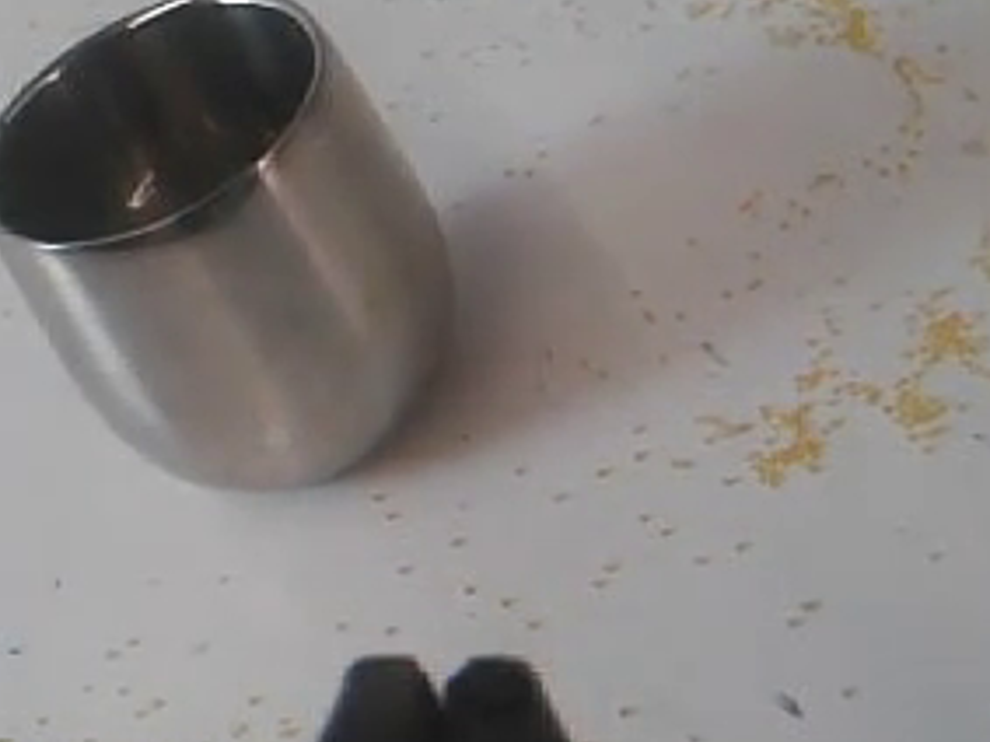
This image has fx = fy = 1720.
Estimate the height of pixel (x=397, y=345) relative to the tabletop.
2.6 cm
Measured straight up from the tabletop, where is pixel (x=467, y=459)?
0.0 cm
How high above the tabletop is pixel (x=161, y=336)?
5.6 cm
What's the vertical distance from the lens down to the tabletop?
22.9 cm
